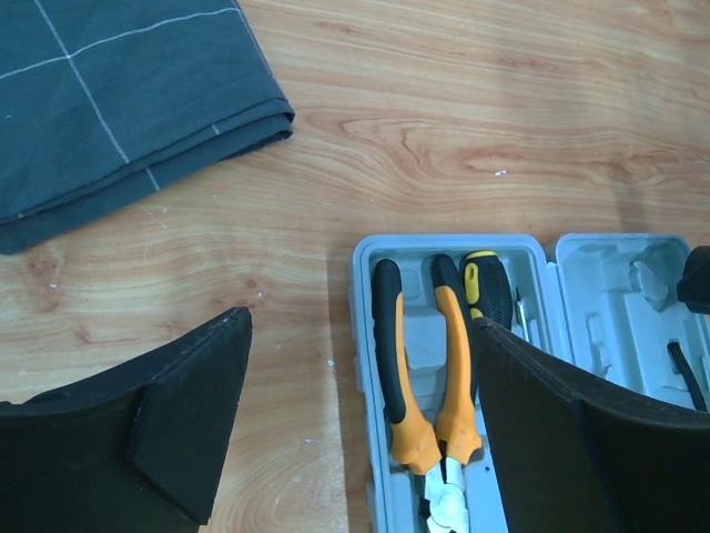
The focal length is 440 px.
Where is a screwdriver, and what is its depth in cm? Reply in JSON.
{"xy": [486, 285], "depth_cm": 23.5}
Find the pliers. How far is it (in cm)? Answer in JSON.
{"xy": [415, 441], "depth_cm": 20.5}
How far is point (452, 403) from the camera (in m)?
0.220
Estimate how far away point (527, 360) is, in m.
0.101
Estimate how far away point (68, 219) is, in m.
0.188
